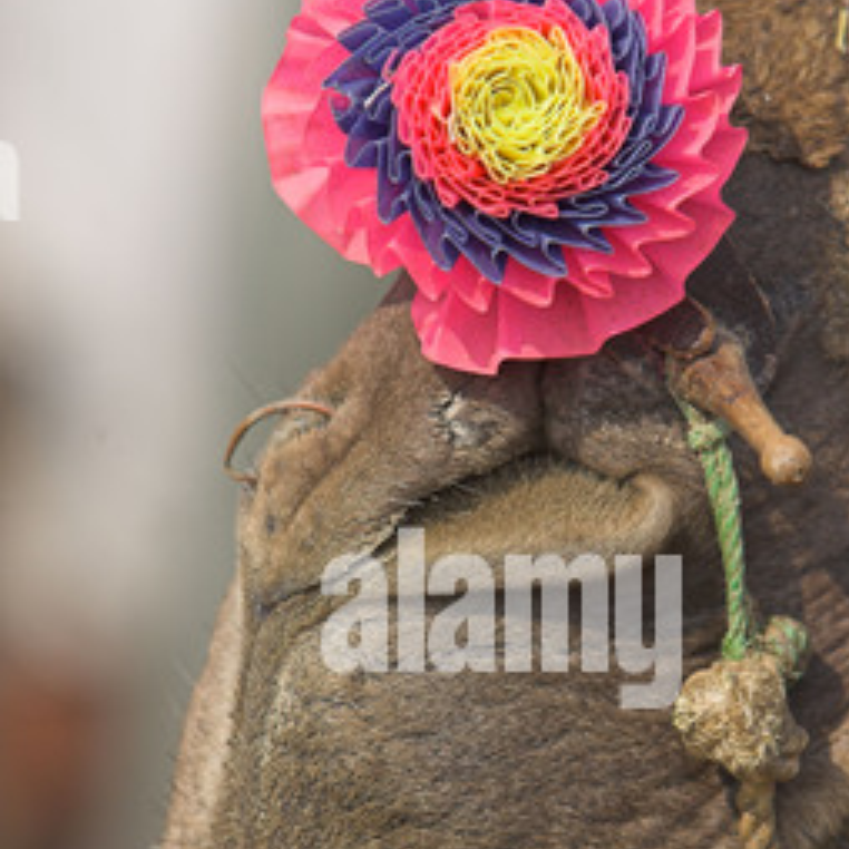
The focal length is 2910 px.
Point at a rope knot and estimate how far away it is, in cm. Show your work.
Position in the image: (747, 706)
Opposite edges: (723, 767), (787, 620)
Size in the image = √((787 − 723)² + (767 − 620)²) = 160 px
Real size ≈ 3.6 cm
Distance from the camera = focal length × real size ÷ size in the image = 2910 × 3.6 ÷ 160 = 65.5 cm
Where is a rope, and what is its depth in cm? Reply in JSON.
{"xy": [757, 760], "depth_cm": 66.3}
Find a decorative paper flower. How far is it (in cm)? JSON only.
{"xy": [513, 128], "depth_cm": 65.1}
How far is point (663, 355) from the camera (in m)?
0.66
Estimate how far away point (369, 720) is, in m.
0.65
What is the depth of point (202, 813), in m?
0.69
